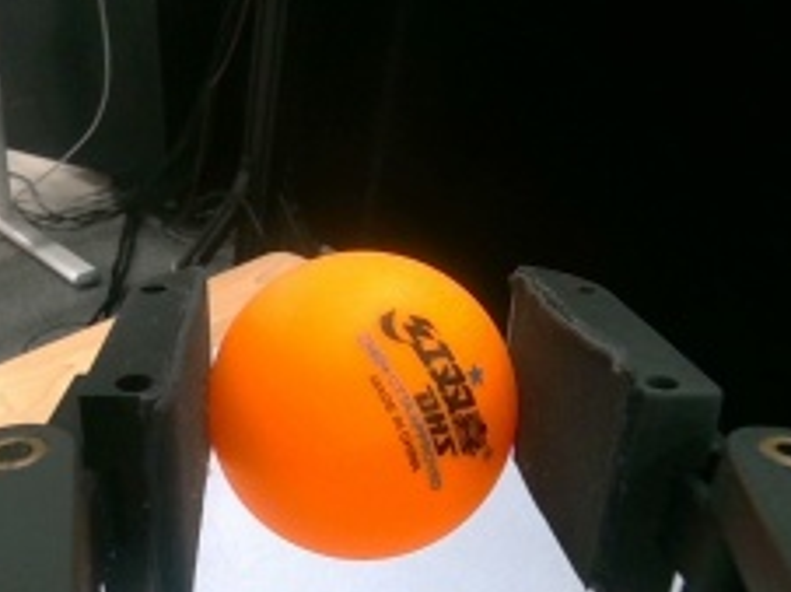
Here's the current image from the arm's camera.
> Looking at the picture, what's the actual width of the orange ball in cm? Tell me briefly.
Around 4.4 cm, I'd say.
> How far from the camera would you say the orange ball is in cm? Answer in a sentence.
It's roughly 9.9 cm from the lens.
